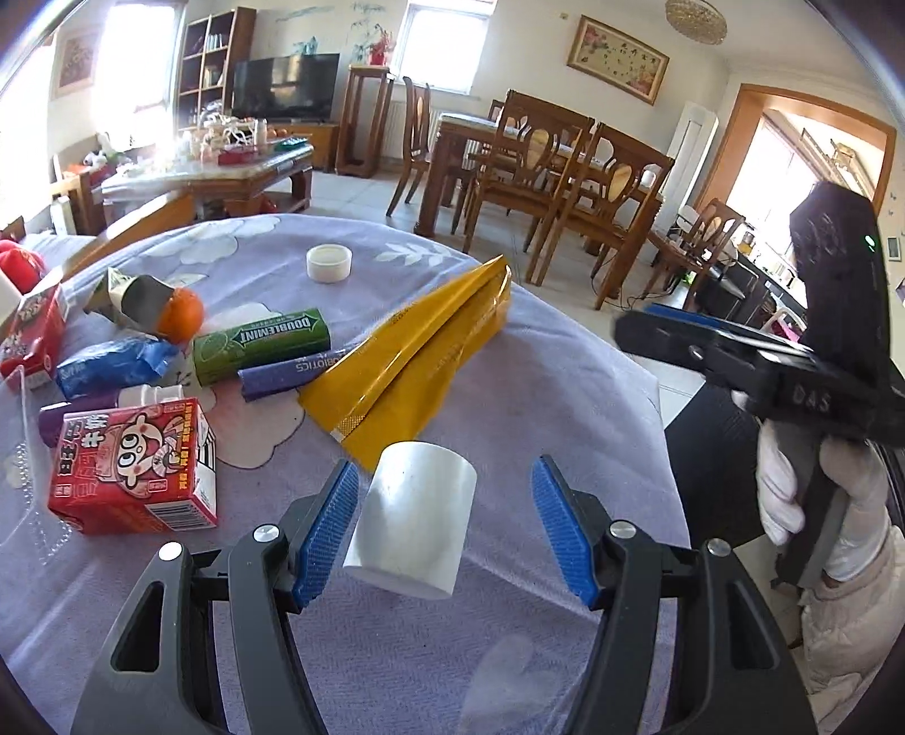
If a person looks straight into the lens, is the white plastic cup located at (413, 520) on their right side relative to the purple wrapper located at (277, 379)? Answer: no
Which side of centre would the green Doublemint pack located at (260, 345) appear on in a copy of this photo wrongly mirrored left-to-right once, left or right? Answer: right
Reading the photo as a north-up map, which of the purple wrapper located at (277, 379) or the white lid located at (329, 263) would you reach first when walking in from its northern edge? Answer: the white lid
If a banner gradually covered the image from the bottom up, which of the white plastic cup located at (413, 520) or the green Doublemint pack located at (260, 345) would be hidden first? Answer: the white plastic cup
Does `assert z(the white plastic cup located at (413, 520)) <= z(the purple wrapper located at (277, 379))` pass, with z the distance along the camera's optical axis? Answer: yes
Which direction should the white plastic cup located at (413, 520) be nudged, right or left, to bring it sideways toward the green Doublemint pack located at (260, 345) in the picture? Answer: left
